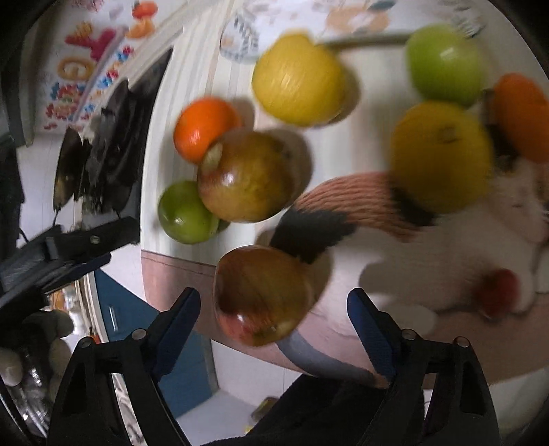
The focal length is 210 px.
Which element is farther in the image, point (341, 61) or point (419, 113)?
point (341, 61)

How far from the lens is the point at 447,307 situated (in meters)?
0.09

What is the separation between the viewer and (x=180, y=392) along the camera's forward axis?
1049 mm

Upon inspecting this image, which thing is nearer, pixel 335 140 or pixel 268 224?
pixel 335 140

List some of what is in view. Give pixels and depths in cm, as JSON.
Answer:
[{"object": "cat-shaped mat", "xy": [445, 257], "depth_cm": 9.6}]

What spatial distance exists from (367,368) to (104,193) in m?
0.59

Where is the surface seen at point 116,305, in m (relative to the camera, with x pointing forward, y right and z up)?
(0.674, -0.661, -0.303)

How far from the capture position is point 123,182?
31.2 centimetres

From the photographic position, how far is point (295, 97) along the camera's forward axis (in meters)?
0.09

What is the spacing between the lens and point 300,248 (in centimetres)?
14.6

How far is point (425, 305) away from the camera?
102 millimetres

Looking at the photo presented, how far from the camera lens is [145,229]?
0.871 feet

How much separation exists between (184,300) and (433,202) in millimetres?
124

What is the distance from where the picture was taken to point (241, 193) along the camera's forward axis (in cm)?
10.9

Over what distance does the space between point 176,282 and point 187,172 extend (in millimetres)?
127

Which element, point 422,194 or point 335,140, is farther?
point 335,140

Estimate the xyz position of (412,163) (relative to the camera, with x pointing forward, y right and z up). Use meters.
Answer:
(0.076, 0.062, 0.031)

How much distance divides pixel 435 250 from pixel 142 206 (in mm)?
341
